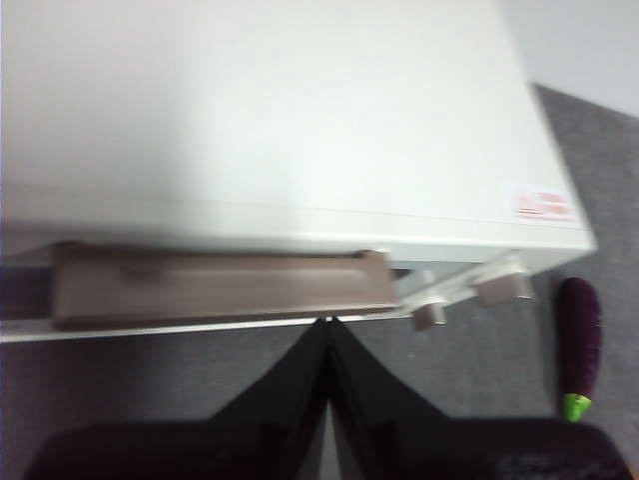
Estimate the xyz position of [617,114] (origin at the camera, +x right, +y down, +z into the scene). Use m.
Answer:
(0.530, -0.230, 0.831)

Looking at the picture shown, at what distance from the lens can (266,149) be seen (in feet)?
0.604

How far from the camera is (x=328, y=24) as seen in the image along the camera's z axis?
231 millimetres

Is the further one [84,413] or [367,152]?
[84,413]

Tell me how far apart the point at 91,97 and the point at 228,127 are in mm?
48

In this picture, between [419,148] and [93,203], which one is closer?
[93,203]

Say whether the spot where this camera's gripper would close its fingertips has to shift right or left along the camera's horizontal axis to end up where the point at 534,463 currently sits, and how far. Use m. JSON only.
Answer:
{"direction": "right", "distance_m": 0.022}

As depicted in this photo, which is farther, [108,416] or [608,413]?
[608,413]

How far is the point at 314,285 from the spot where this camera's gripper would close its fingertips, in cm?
6.1

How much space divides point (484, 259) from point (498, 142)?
0.218 feet

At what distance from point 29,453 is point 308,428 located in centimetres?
27.4

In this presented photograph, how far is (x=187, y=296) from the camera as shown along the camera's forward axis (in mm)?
157

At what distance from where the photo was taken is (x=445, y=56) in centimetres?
26.5

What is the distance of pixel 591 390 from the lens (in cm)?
48.0

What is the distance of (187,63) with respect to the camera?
0.601 feet

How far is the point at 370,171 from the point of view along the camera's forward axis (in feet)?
0.671

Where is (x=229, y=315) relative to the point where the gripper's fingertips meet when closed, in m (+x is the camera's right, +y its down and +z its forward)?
(-0.036, -0.003, 0.039)

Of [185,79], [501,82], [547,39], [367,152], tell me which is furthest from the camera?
[547,39]

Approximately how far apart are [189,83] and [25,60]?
5.5 cm

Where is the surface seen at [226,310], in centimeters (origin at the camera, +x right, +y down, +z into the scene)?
(-3.6, 2.5, 16.2)

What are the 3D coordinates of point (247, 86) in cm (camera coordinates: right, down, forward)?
(-3.4, -6.5, 19.2)

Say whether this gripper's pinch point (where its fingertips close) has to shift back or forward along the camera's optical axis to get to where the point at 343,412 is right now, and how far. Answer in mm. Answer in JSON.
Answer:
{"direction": "back", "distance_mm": 27}

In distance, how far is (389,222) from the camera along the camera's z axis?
200mm

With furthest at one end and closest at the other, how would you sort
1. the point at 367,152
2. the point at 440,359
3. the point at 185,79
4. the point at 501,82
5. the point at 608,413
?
the point at 608,413
the point at 440,359
the point at 501,82
the point at 367,152
the point at 185,79

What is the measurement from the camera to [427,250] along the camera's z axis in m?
0.217

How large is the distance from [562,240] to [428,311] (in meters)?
0.125

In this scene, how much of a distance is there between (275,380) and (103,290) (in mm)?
83
